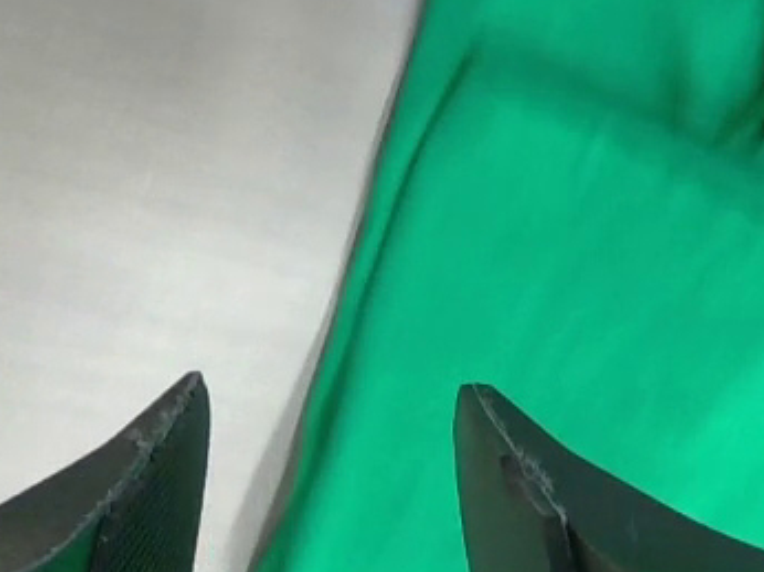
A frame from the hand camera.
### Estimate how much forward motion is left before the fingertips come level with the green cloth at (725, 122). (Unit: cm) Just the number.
10.4

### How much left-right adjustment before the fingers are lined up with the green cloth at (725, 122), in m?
0.105 right

